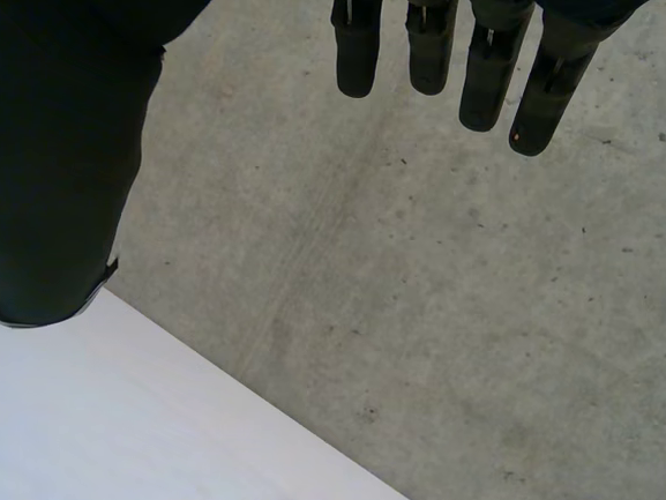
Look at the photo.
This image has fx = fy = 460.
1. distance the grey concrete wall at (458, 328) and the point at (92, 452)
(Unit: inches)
Around 18.3 inches.
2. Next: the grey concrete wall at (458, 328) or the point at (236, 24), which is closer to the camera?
The grey concrete wall at (458, 328).
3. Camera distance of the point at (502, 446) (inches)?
Around 24.0 inches.
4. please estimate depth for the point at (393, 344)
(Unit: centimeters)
Around 66.5 centimeters.
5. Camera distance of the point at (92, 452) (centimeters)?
Around 42.5 centimeters.
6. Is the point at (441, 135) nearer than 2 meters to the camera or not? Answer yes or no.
Yes.
